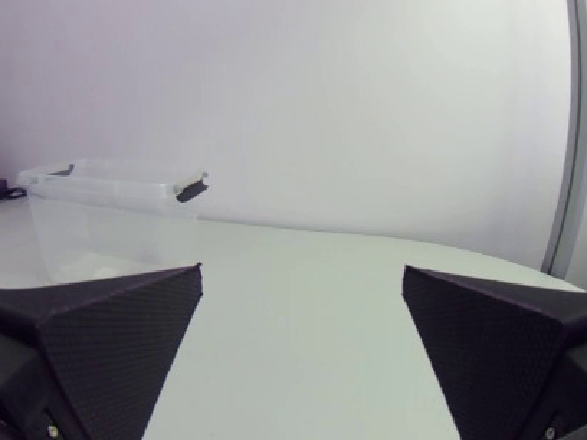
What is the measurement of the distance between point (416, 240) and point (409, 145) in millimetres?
245

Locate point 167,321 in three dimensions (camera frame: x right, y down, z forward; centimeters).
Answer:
(-3.4, 2.8, 8.2)

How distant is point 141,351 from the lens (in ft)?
0.228

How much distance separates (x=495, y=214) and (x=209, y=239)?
727 mm

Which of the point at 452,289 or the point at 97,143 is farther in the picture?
the point at 97,143

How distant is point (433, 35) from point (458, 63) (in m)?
0.092

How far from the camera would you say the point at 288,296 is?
1.602ft

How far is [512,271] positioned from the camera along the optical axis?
581 millimetres

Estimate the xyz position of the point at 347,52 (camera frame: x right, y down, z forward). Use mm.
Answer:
(123, -384, 675)

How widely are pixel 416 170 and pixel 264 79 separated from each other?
16.73 inches

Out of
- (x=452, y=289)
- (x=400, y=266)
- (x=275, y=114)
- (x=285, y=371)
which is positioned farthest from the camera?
(x=275, y=114)

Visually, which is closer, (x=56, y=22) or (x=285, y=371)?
(x=285, y=371)

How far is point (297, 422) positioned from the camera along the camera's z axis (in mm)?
261

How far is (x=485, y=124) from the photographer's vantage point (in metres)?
0.692

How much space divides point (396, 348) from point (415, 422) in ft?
0.402

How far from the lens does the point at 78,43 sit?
2.342ft

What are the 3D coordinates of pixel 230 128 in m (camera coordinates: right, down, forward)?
(-0.152, -0.218, 0.758)

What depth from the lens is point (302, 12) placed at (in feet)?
2.144

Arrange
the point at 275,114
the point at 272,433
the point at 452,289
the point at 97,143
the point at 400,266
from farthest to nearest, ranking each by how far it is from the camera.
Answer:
the point at 97,143 > the point at 275,114 > the point at 400,266 > the point at 272,433 > the point at 452,289

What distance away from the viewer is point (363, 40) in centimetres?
66.3

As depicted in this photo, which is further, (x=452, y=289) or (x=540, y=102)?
(x=540, y=102)

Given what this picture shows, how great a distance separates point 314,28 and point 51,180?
629mm

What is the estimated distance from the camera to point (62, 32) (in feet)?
2.310
